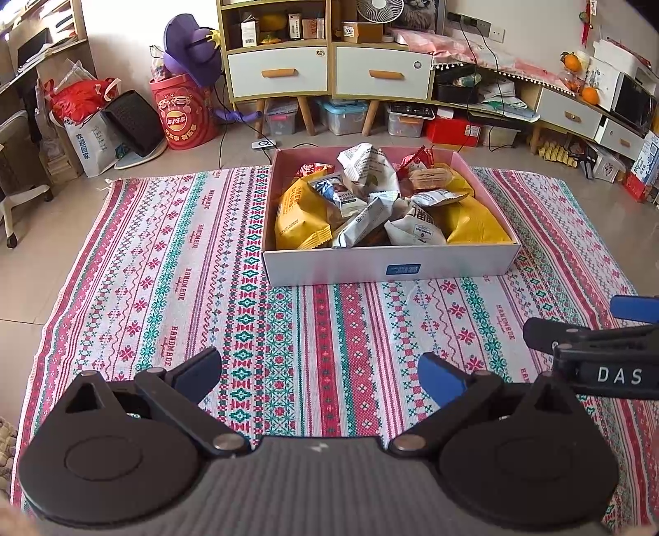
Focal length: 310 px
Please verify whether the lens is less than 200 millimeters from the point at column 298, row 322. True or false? False.
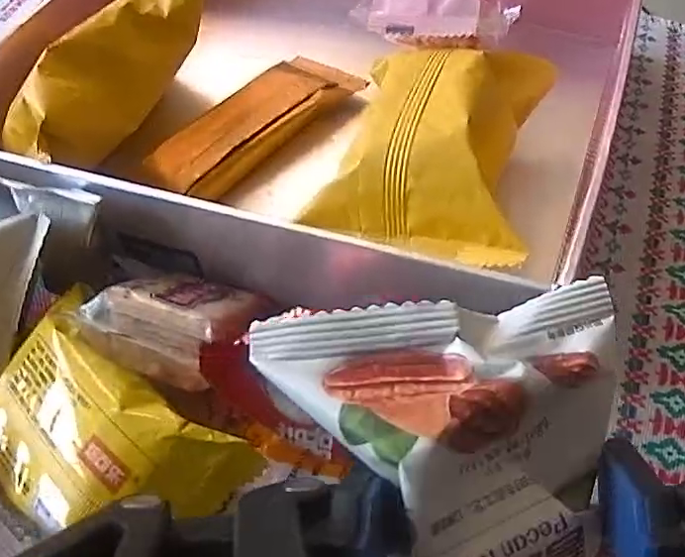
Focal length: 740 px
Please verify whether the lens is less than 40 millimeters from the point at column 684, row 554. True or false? False.
